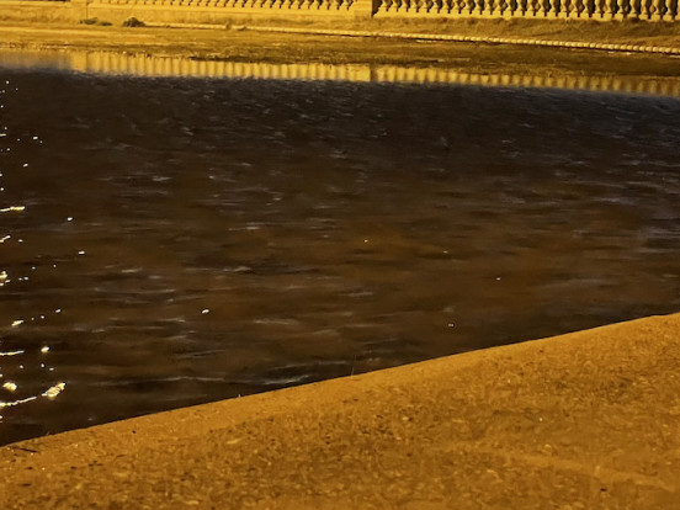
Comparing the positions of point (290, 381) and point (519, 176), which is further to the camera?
point (519, 176)

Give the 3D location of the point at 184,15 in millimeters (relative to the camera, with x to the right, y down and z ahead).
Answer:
(-4277, -6579, 41290)

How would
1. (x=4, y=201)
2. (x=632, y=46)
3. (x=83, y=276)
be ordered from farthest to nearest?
(x=632, y=46) → (x=4, y=201) → (x=83, y=276)

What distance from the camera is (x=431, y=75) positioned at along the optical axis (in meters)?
22.9

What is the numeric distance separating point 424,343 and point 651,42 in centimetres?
2555

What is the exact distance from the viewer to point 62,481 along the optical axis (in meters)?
3.98

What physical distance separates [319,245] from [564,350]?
2773 mm

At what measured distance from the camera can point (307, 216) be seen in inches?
355

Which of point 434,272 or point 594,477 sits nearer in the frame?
point 594,477

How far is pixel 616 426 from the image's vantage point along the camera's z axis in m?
4.42

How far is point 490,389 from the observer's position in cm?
487

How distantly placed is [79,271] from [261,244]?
1.13 m

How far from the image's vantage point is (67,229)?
27.7 ft

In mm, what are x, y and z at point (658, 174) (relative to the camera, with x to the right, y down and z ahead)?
(2410, -609, 11277)

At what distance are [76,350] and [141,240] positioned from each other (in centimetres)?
230

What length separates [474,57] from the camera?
27.7 m

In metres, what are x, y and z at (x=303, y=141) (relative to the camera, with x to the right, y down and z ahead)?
(-0.32, -1.00, 13.16)

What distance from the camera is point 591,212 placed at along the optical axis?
370 inches

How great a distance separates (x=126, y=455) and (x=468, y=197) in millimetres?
6021

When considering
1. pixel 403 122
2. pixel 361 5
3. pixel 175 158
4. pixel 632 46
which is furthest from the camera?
pixel 361 5

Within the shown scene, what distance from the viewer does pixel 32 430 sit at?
487cm

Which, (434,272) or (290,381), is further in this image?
(434,272)

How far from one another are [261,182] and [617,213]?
8.32ft
